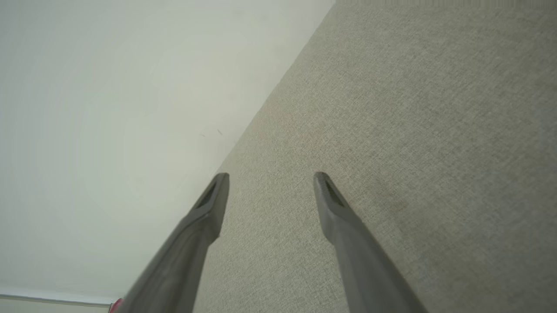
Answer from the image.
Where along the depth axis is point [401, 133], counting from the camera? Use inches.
5.9 in
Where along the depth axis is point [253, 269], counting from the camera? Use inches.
8.6 in
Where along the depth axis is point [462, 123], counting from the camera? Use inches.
4.9 in
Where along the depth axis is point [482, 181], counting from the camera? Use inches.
4.3 in
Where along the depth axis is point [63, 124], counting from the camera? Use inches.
19.9 in
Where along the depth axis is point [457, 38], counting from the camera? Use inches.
5.7 in
